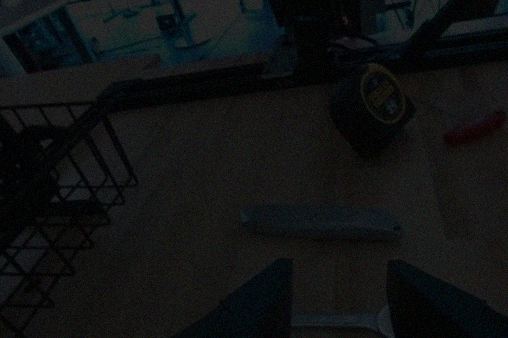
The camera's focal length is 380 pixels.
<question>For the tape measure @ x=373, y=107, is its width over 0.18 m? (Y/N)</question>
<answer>N</answer>
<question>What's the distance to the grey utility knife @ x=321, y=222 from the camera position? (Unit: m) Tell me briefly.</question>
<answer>0.326 m.</answer>
